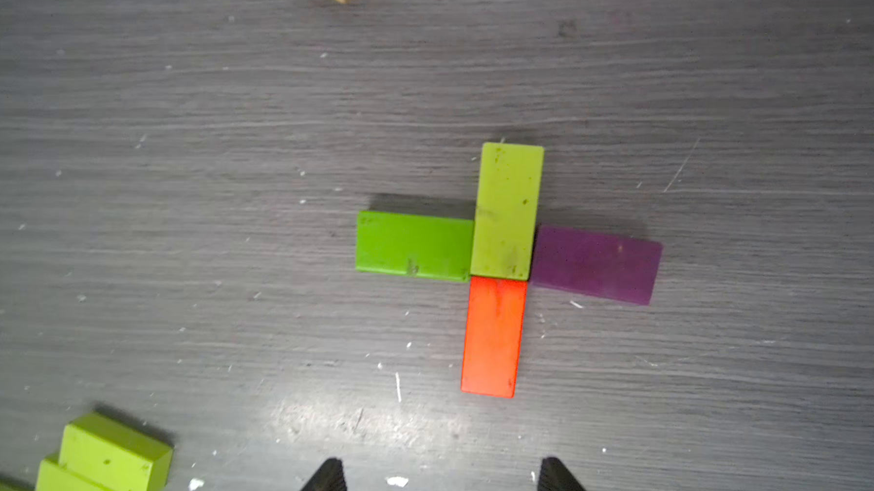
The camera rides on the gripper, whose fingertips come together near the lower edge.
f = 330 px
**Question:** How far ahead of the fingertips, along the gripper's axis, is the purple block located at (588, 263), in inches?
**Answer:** 3.3

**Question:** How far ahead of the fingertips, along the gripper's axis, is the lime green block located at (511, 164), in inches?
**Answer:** 4.0

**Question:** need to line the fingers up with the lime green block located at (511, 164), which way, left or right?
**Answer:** right

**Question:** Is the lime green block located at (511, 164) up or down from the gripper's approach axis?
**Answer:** up

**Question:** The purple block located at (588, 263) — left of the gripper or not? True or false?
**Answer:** False

